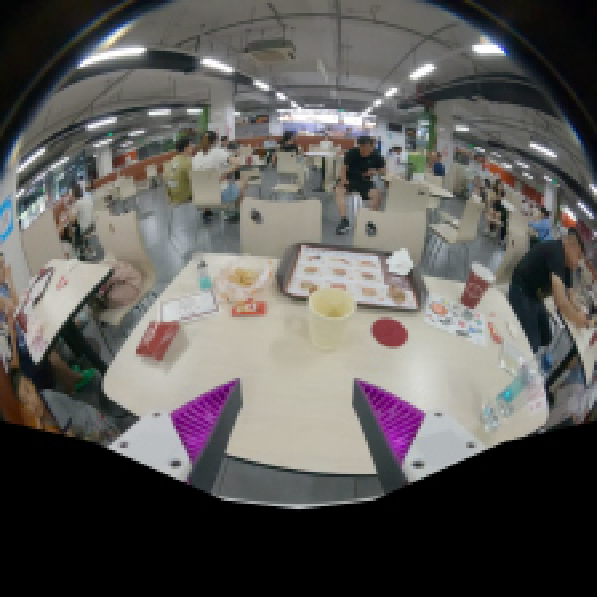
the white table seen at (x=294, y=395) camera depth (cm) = 39.9
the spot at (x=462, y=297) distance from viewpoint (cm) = 60.4
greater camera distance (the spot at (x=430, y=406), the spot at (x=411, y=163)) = spot at (x=411, y=163)
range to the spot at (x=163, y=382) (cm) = 39.4
